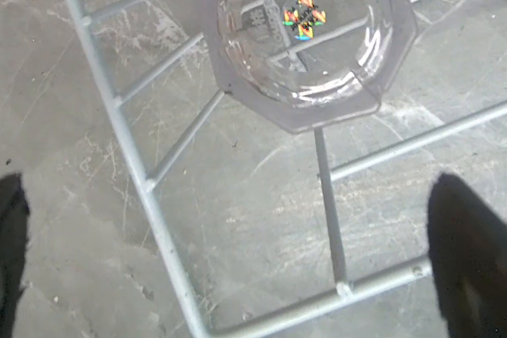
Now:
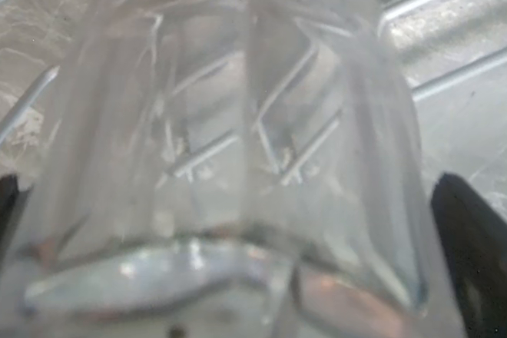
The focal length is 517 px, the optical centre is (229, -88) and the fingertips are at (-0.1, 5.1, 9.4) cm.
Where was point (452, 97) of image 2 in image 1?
[448, 28]
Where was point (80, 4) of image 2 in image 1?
out of view
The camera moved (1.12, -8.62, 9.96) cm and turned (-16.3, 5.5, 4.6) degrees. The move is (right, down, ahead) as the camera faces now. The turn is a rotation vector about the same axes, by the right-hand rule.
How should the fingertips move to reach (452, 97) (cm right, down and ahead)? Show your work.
In image 1: (448, 28)
Lens distortion: small
Without the rotation = (448, 28) rotated by (16.3, -5.5, -4.6) degrees = (390, -137)
Parallax in y = -137 - 97 = -234 px
Pixels from centre = -137 - (-88) = -49 px
Depth = (focal length * move down - pixels from centre * move ahead) / parallax = (517 * (-8.62) - (-49) * 9.96) / (-234) = (-4456.54 - (-488.04)) / (-234) = -3968.5 / (-234) = 17.0 cm
Right of the camera: about 7.4 cm
Down from the camera: about 5.7 cm
From the fingertips = (right, down, depth) - fingertips = (7.4, 5.7, 17.0) - (-0.1, 5.1, 9.4) = (7.5, 0.6, 7.6) cm
Between the fingers? no
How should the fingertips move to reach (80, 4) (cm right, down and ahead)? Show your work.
In image 1: out of view, so can't triangulate
Depth: about 16.7 cm
Right of the camera: about -4.8 cm
Down from the camera: about 2.8 cm
From the fingertips = (right, down, depth) - fingertips = (-4.8, 2.8, 16.7) - (-0.1, 5.1, 9.4) = (-4.7, -2.3, 7.3) cm
Between the fingers? no
